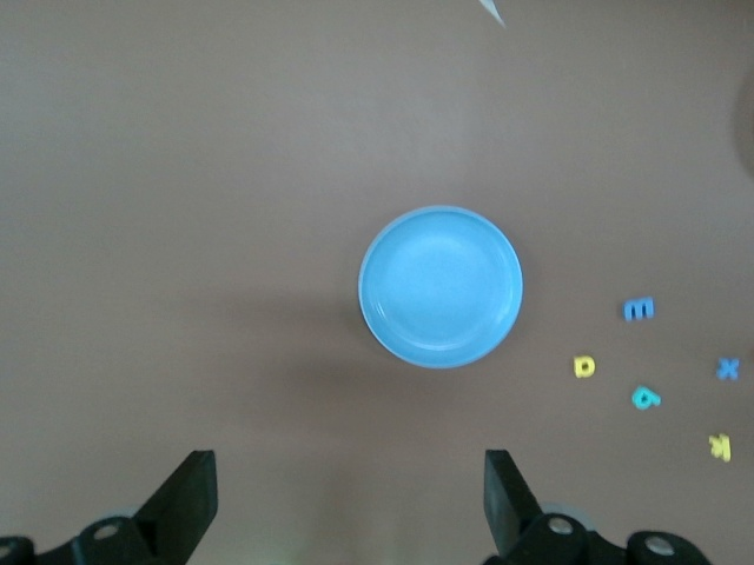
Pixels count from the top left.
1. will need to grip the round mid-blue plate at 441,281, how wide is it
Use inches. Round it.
8 in
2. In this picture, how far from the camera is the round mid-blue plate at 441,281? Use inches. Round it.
22 in
